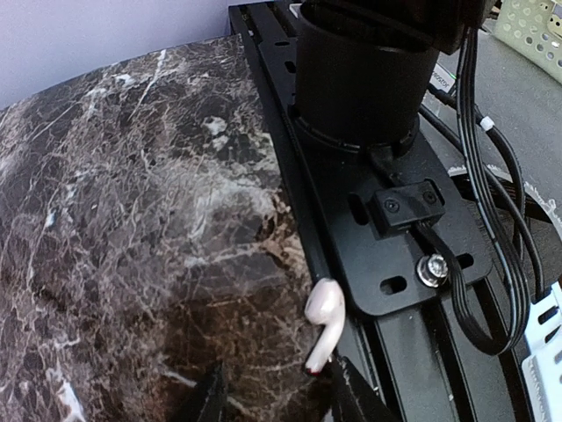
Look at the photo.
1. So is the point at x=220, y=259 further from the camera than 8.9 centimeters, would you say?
Yep
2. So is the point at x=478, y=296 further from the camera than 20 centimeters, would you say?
Nope
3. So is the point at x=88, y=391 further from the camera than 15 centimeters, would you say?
Nope
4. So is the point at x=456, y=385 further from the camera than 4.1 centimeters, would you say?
Yep
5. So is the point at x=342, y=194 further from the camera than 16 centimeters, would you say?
Nope
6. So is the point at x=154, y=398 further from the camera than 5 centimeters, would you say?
Yep
